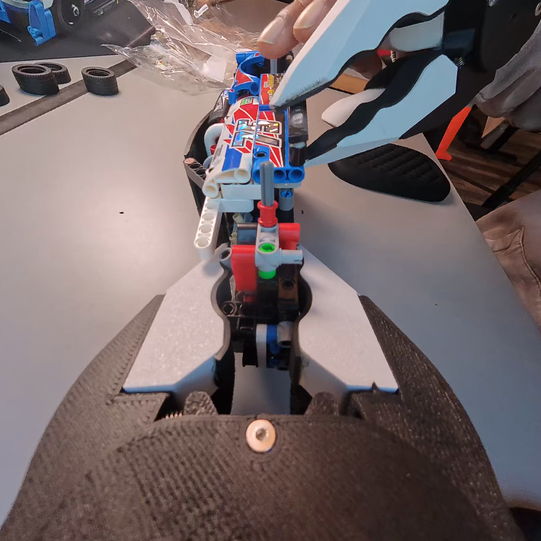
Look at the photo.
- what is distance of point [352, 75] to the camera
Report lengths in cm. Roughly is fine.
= 62
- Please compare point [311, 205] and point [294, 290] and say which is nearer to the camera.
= point [294, 290]
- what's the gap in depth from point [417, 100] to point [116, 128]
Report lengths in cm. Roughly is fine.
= 17
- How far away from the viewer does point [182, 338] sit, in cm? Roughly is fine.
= 8
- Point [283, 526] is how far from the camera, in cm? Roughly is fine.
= 4
